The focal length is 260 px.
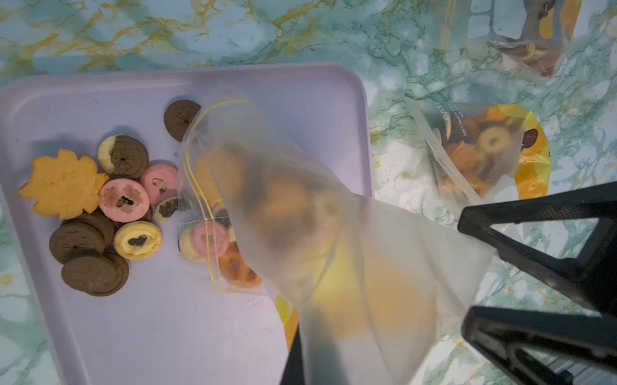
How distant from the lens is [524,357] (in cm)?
9.4

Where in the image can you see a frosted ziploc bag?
[325, 244]

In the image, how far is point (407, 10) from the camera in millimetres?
253

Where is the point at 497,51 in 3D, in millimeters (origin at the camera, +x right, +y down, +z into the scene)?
(231, -162, 306)

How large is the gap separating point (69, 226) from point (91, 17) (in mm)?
137

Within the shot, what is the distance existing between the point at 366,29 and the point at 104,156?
9.66 inches

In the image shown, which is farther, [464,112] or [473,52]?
[473,52]

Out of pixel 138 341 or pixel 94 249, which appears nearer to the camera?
pixel 94 249

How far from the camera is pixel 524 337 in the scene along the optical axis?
0.091 meters

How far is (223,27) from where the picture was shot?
7.91 inches

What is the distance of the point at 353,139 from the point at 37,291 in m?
0.276

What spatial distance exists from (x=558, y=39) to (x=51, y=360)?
0.557m

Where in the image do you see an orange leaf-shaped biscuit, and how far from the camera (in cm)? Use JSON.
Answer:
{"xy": [62, 183], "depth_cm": 17.3}

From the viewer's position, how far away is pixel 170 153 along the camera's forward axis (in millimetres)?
201

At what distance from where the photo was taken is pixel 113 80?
18.1 cm

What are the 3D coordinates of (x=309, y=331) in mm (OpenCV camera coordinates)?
(1, 41, 83)

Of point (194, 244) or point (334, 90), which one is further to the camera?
point (334, 90)

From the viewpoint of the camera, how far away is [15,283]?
0.606ft

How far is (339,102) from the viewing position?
242mm

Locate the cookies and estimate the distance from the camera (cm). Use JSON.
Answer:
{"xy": [126, 199], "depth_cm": 19.0}
